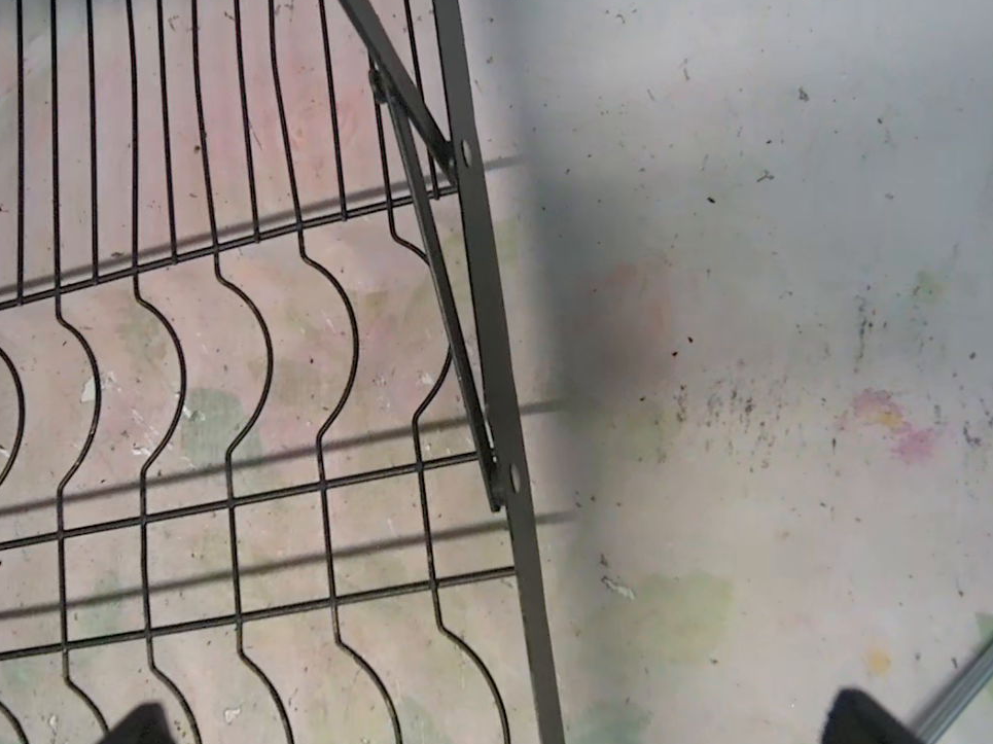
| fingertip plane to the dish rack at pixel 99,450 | 17.6 centimeters. |
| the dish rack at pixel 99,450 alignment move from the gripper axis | 15.9 centimeters left and 8.1 centimeters down. |
